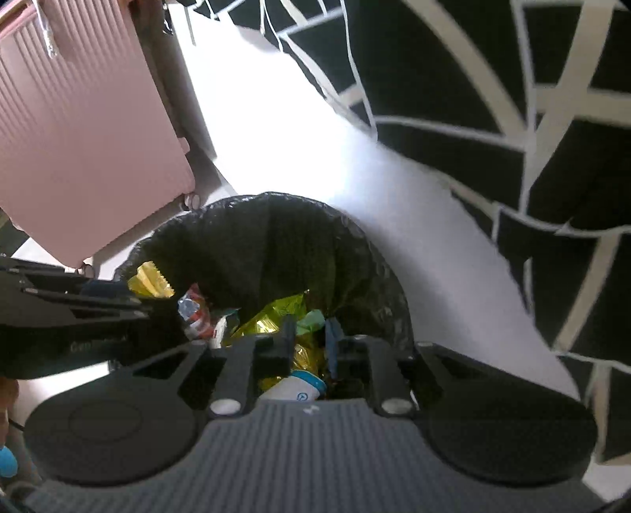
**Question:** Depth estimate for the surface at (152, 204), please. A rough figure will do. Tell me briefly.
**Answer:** Approximately 714 mm.

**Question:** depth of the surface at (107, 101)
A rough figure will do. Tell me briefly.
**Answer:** Roughly 436 mm from the viewpoint.

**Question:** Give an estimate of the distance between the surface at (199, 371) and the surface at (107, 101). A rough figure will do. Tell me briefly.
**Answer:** My estimate is 636 mm.

